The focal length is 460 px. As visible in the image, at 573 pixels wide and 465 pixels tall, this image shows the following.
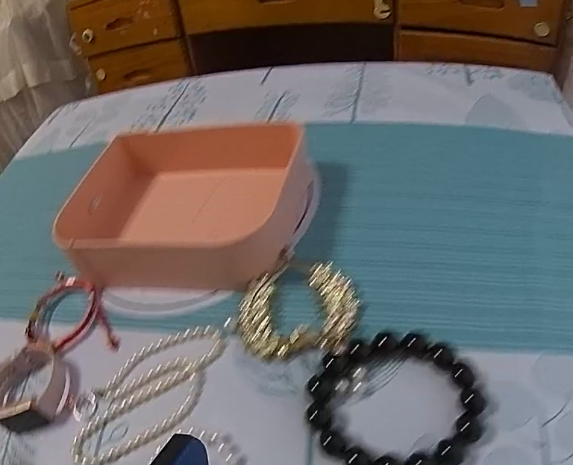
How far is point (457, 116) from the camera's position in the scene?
0.40 metres

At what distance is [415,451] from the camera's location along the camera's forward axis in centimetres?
19.9

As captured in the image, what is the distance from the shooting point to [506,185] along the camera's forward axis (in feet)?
1.06

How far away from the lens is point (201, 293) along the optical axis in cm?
30.1

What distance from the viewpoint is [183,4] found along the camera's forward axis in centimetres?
97.2

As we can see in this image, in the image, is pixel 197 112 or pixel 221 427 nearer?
pixel 221 427

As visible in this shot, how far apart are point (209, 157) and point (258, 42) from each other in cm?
73.0

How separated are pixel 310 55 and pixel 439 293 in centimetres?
85.7

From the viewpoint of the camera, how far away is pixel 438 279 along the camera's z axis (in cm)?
27.1

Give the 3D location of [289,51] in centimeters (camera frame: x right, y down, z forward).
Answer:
(-1.2, -41.8, 100.3)

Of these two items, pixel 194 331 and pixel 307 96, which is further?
pixel 307 96

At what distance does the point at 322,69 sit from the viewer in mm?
507

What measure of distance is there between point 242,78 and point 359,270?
0.33m

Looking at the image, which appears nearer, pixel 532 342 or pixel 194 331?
pixel 532 342

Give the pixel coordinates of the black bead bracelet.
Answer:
[398, 410]

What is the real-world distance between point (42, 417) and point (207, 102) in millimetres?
364

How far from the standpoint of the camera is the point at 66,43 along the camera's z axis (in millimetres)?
1155

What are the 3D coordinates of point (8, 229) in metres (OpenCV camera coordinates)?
(-0.299, -0.019, 0.423)
